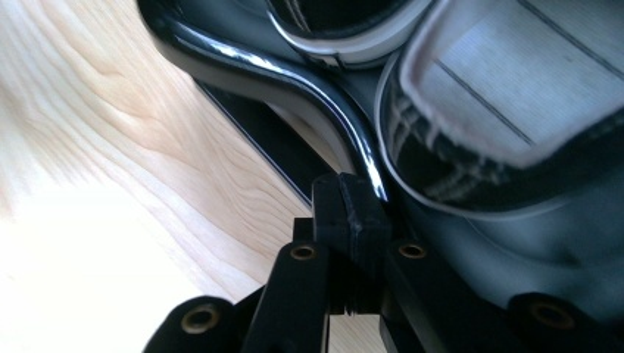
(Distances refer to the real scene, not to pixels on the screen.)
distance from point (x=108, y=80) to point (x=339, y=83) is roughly 21.7 cm
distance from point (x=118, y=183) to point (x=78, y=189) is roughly 2.8 cm
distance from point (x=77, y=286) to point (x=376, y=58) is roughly 22.9 cm
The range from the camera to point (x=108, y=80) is 25.8 cm.
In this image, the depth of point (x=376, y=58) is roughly 12.9 cm.
